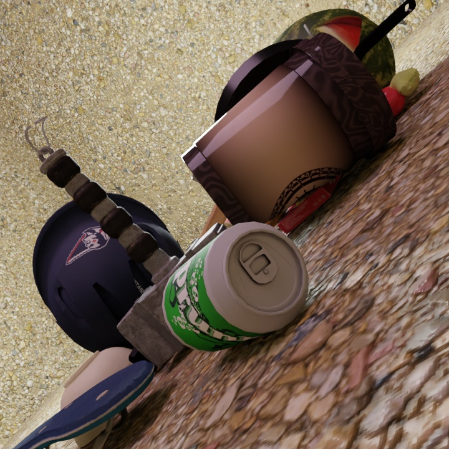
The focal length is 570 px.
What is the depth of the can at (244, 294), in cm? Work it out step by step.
Edges: (163, 292), (307, 292)
Real size across the line of sight ≈ 12.4 cm
Apparent size = 307 - 163 = 144 px
Distance from the camera = focal length × real size / apparent size = 570 × 12.4 / 144 = 49.1 cm
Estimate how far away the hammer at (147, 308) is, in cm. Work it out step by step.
Edges: (229, 224), (129, 360)
Real size across the line of sight ≈ 24.6 cm
Apparent size = √((229 - 129)² + (360 - 224)²) = 169 px
Distance from the camera = focal length × real size / apparent size = 570 × 24.6 / 169 = 83.0 cm
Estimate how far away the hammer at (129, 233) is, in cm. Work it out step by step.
Edges: (41, 117), (162, 366)
Real size across the line of sight ≈ 34.0 cm
Apparent size = √((162 - 41)² + (366 - 117)²) = 277 px
Distance from the camera = focal length × real size / apparent size = 570 × 34.0 / 277 = 70.0 cm
